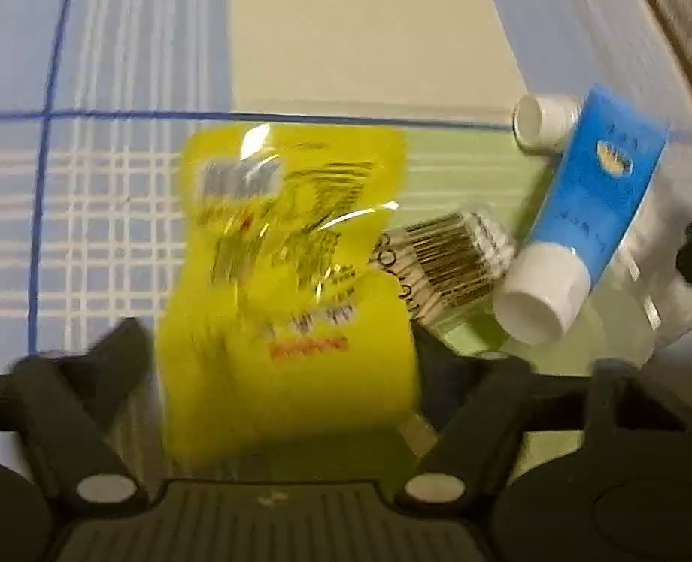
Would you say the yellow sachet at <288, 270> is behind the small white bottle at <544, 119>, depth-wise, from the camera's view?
No.
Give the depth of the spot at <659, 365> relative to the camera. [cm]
Roughly 22.8 cm.
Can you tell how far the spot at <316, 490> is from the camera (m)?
Depth: 0.066 m.
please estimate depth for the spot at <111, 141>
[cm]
About 18.2 cm.
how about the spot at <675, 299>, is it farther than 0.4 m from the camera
No.
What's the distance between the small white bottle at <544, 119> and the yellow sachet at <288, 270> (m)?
It comes to 0.146 m.
